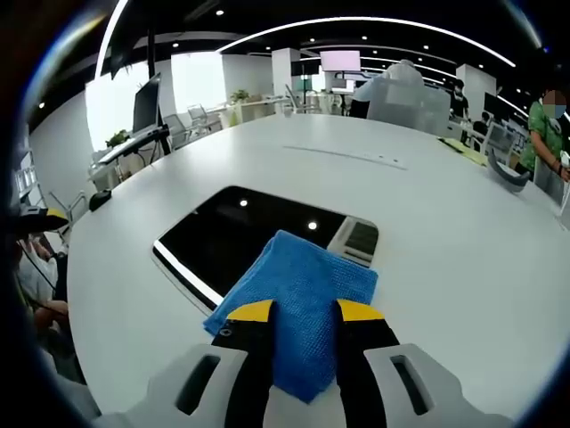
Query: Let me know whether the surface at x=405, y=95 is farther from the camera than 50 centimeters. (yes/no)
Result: Yes.
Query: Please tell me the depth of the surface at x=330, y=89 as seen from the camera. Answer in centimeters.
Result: 263.6 centimeters.
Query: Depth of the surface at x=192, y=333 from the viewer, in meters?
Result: 0.117 meters.
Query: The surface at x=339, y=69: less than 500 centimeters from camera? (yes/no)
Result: Yes.
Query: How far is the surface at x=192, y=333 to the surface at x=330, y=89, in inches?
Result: 137.5 inches.
